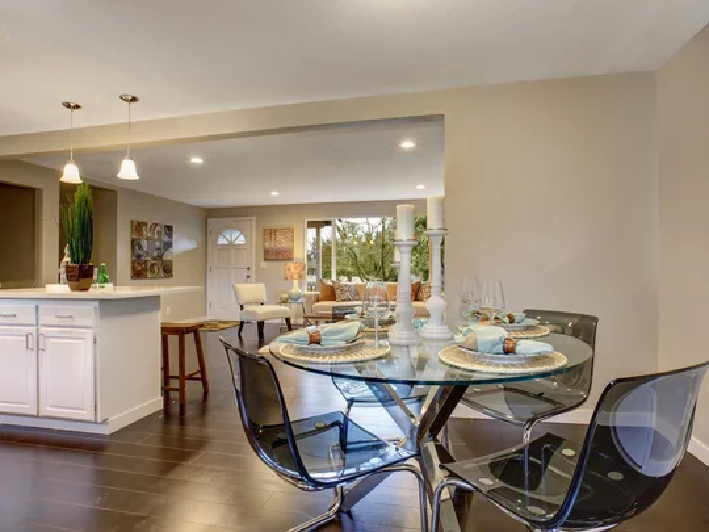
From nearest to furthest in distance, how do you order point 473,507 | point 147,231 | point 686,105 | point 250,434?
point 250,434
point 473,507
point 686,105
point 147,231

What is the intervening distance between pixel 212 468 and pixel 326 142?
126 inches

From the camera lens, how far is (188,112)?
11.5 ft

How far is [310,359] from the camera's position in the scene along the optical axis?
1327 mm

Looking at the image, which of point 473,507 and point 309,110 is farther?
point 309,110

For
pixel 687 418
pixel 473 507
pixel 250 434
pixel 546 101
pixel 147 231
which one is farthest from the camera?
pixel 147 231

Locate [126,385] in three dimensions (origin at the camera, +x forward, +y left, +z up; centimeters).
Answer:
(284, 154, -81)

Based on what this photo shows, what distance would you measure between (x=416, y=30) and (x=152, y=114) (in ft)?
7.89

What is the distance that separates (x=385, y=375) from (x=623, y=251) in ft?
7.74

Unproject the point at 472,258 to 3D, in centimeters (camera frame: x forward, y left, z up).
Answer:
(297, -84, 6)

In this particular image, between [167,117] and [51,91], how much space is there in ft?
2.64

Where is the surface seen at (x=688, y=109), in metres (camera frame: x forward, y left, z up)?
(2.35, -1.90, 0.89)

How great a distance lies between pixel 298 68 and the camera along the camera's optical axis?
274 cm

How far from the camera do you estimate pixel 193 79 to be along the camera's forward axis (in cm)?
289

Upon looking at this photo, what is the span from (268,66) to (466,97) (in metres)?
1.39

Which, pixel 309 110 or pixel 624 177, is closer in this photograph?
pixel 624 177

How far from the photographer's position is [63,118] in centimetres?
364

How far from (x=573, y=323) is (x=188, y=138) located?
324 centimetres

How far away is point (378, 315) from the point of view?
1688 mm

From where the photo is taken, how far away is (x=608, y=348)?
2.78 metres

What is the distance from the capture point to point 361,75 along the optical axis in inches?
111

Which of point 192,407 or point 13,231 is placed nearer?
point 192,407

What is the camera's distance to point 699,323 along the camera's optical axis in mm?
2267
